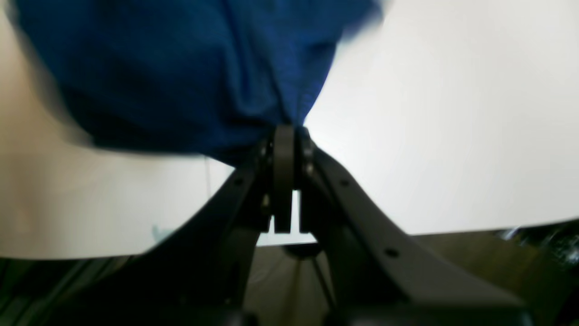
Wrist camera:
### How far does pixel <569, 26> lie from the point of view of this shot, in mm? Answer in a sentence.
The range from the camera to pixel <569, 26> is 236 mm.

### What is the Euclidean distance between pixel <538, 174> and pixel <86, 187>, in mm? Answer in a sentence.
The real-world distance between pixel <538, 174> and pixel <86, 187> is approximately 473 mm.

### Depth reading at pixel <5, 213>, in mm? Answer in a sentence.
The distance between the lens and pixel <5, 213> is 195 mm.

### Say the depth of pixel <86, 187>. (in mm) Answer in a sentence.
The distance between the lens and pixel <86, 187> is 201 mm.

